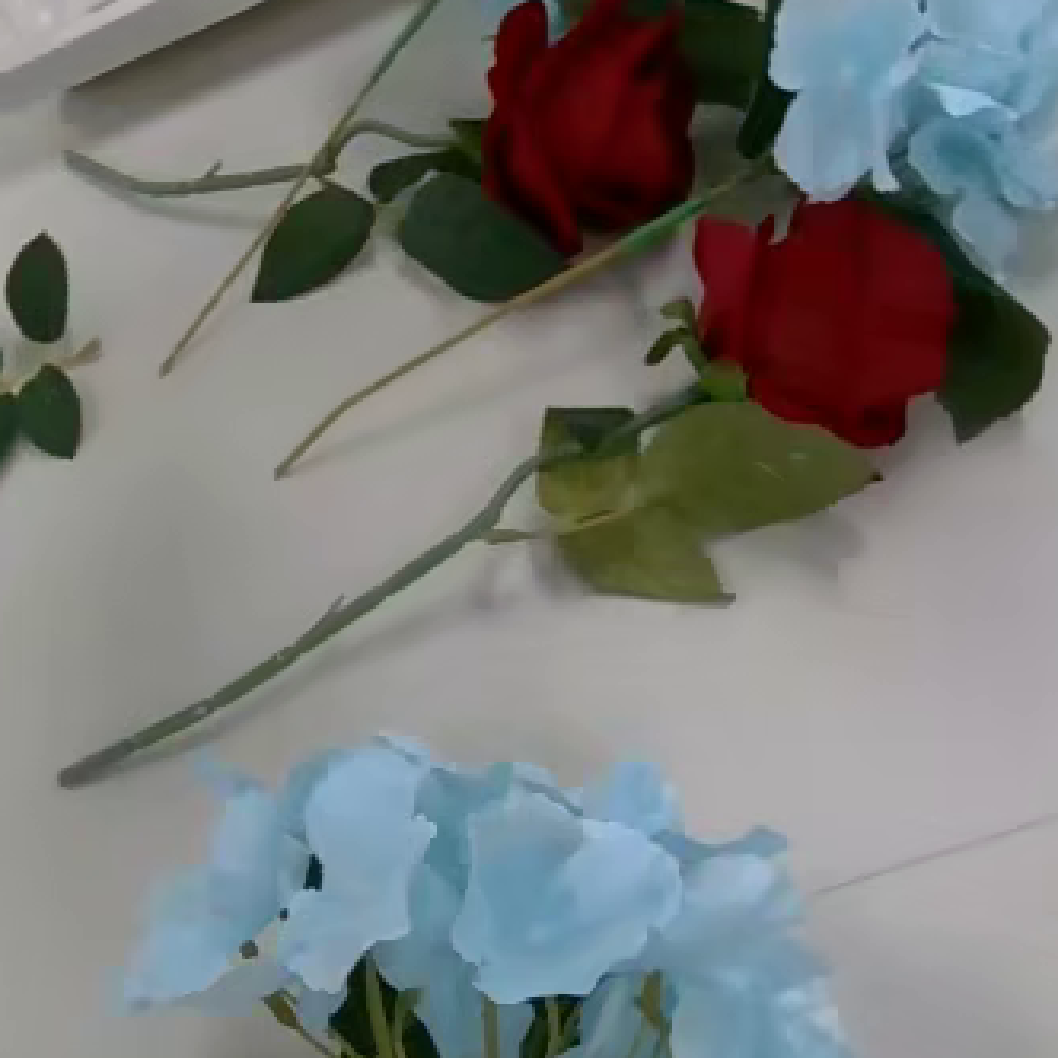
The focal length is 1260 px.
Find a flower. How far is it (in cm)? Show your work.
Position in the image: (846, 317)
Opposite edges: (710, 347), (955, 305)
Size in pixels = √((955 - 710)² + (347 - 305)²) = 249 px
Physical size ≈ 6.5 cm
Distance from the camera = focal length · physical size / size in pixels = 1260 · 6.5 / 249 = 32.9 cm
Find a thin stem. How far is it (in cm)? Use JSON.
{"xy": [635, 240], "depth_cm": 43.4}
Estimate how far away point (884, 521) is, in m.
0.368
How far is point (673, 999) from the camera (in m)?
0.266
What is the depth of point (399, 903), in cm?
24.2
